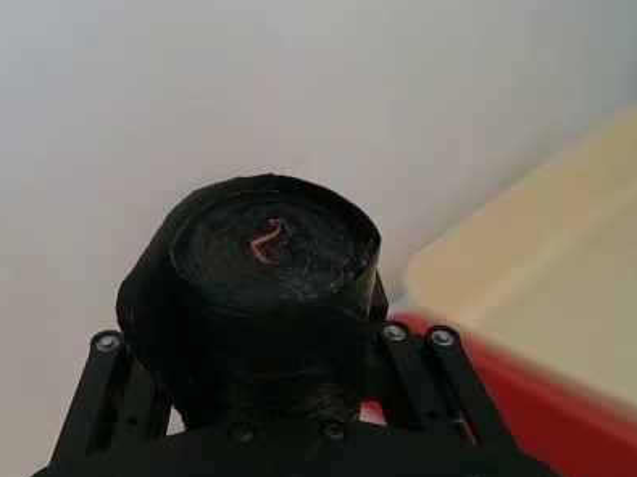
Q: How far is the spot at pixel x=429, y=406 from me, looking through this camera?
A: 0.141m
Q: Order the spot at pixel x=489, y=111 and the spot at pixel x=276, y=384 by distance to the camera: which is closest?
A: the spot at pixel x=276, y=384
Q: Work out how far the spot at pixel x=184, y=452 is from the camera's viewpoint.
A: 0.113m
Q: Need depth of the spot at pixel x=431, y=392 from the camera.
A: 0.145m
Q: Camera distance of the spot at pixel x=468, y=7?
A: 0.521m
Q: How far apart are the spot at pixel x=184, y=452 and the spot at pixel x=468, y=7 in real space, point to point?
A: 0.488m
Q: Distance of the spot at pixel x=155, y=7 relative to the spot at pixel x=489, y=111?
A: 0.334m
